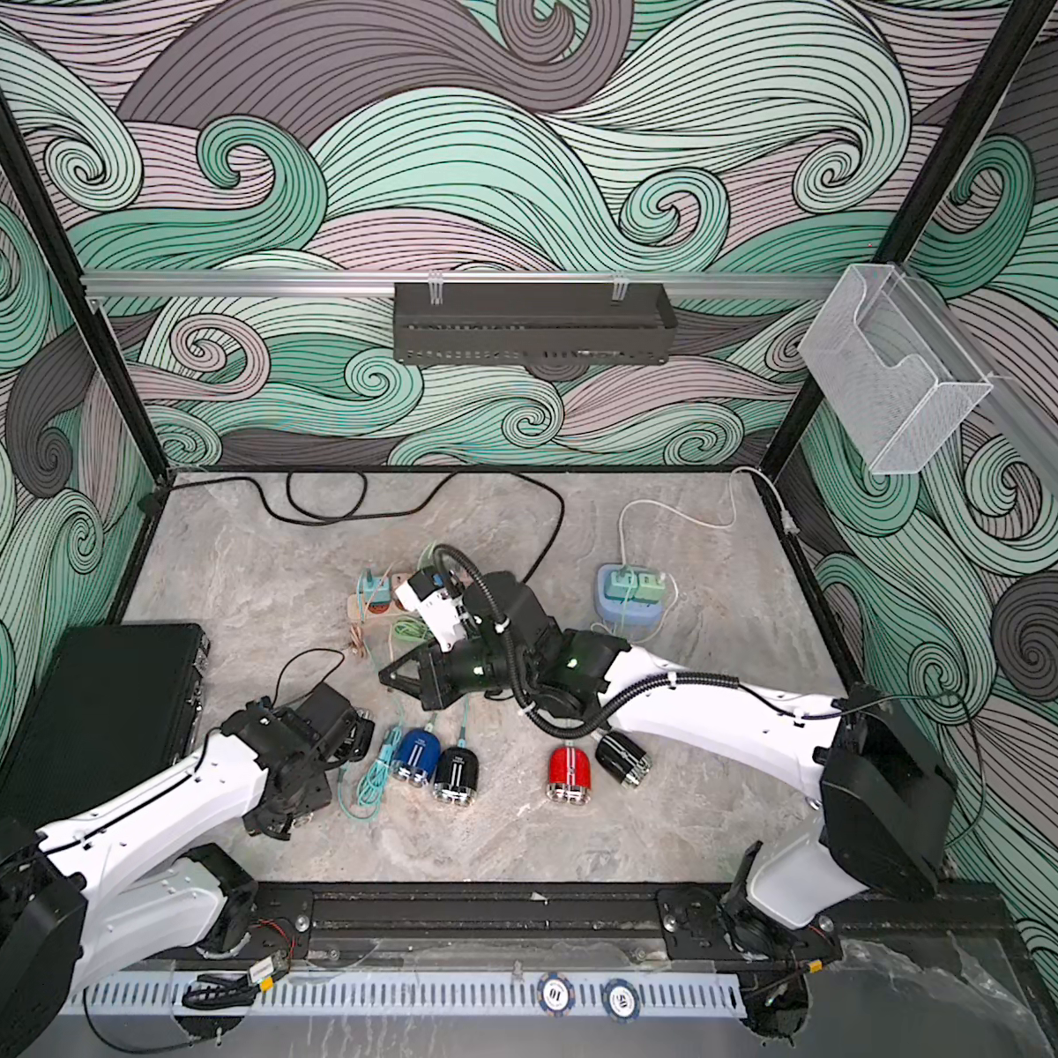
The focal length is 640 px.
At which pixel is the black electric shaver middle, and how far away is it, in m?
(458, 776), 0.835 m
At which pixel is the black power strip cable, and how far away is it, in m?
(331, 496), 1.203 m
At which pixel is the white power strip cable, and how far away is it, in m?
(792, 525), 1.189 m
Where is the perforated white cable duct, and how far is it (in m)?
(502, 994), 0.713 m
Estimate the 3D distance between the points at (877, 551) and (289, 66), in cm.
106.3
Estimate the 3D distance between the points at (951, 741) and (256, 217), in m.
1.188
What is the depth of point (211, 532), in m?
1.145
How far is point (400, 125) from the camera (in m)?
0.827
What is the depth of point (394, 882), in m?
0.787
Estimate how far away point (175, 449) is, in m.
1.246
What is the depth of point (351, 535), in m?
1.140
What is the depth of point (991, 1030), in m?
0.698
